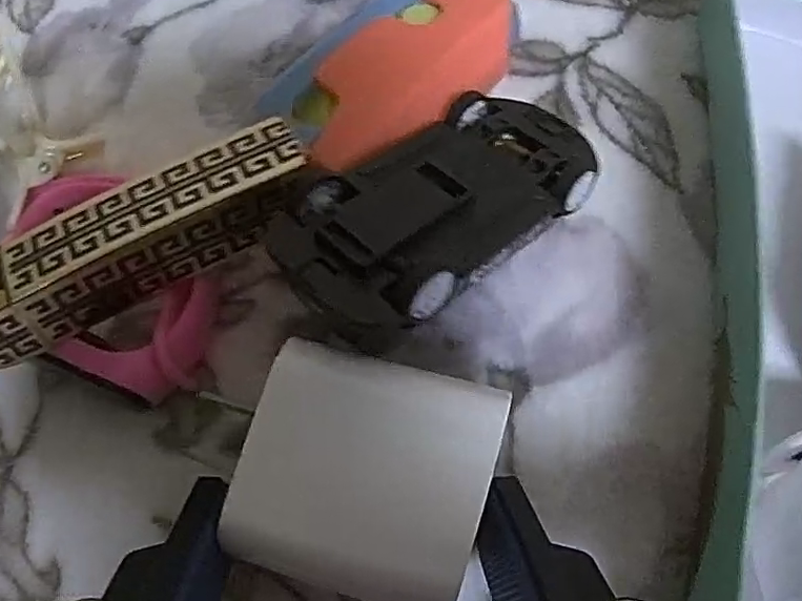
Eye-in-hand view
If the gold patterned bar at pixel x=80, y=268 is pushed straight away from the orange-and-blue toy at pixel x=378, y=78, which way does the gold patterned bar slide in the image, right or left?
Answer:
left
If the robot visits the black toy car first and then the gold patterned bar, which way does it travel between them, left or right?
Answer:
left
